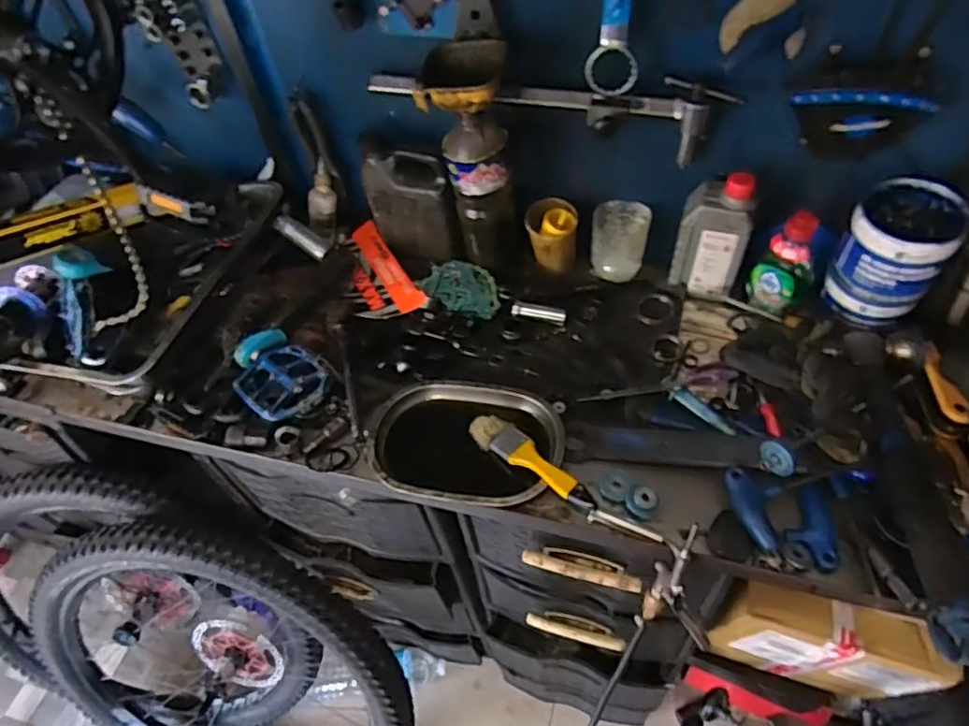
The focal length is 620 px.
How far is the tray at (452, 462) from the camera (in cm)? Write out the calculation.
Opposite edges: (370, 430), (563, 462)
Real size across the view: about 22.4 cm
Size in pixels = sqrt((563 - 370)^2 + (462 - 430)^2) = 196 px
Depth = focal length * real size / size in pixels = 620 * 22.4 / 196 = 70.9 cm
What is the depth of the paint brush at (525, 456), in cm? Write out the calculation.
Opposite edges: (469, 424), (597, 503)
Real size across the view: about 16.3 cm
Size in pixels = sqrt((597 - 469)^2 + (503 - 424)^2) = 150 px
Depth = focal length * real size / size in pixels = 620 * 16.3 / 150 = 67.4 cm
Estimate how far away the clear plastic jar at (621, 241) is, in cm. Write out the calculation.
Opposite edges: (621, 200), (621, 283)
Real size across the view: about 11.3 cm
Size in pixels = 283 - 200 = 83 px
Depth = focal length * real size / size in pixels = 620 * 11.3 / 83 = 84.4 cm
